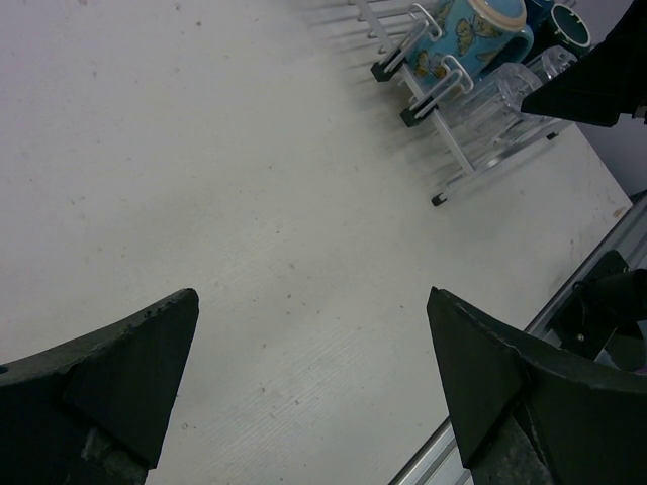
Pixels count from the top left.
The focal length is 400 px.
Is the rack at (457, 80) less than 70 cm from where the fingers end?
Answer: Yep.
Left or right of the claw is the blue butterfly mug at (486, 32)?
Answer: Right.
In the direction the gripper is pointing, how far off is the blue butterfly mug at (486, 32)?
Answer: Approx. 32.2 cm.
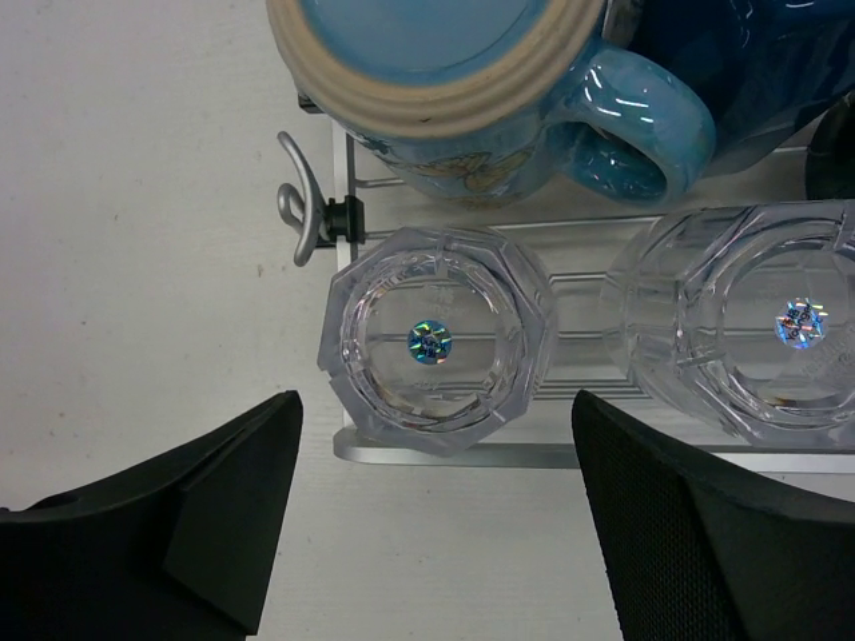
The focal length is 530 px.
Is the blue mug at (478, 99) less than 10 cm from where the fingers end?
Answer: Yep.
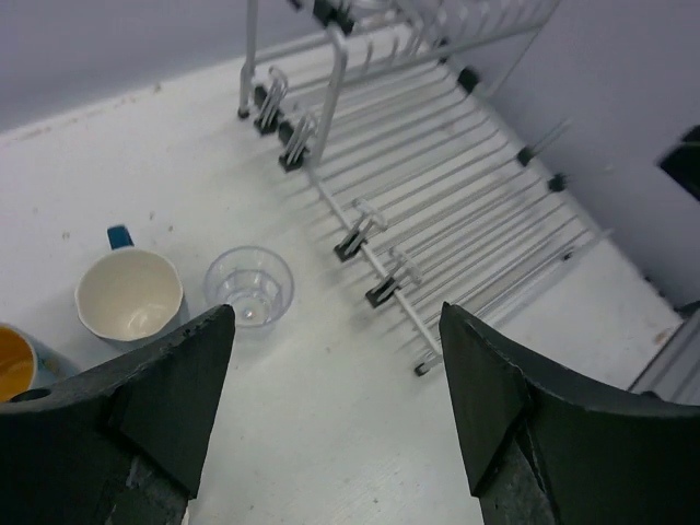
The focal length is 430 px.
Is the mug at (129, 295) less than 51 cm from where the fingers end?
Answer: Yep.
